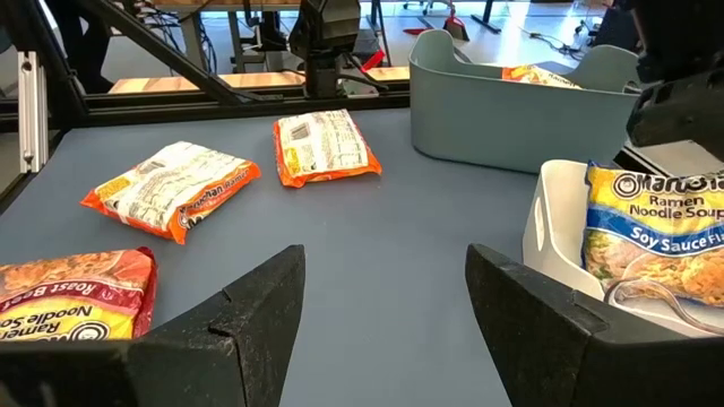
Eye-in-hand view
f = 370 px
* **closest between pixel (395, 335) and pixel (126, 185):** pixel (395, 335)
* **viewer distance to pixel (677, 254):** 285 mm
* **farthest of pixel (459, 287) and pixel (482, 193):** pixel (482, 193)
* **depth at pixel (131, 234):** 354 mm
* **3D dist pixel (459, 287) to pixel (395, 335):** 75 mm
